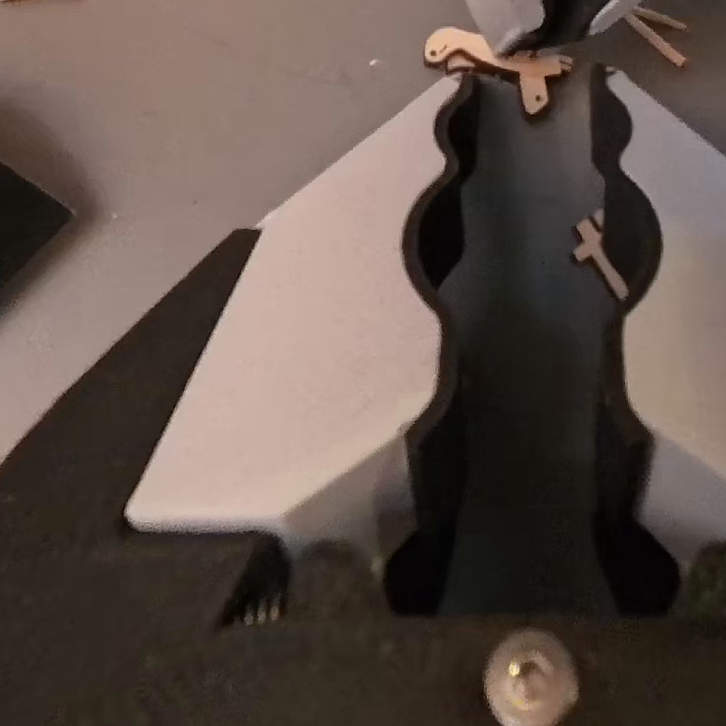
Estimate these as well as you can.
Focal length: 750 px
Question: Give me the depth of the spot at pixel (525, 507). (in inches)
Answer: I'd say 5.8 inches.

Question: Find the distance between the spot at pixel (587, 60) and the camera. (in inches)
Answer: Looks like 5.8 inches.

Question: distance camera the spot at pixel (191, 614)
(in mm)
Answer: Somewhere near 67 millimetres.

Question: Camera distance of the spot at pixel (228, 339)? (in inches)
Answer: It's 3.4 inches away.

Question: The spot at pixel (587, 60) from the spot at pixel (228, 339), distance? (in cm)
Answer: Close to 10.5 centimetres.

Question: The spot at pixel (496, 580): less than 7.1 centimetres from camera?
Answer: nope

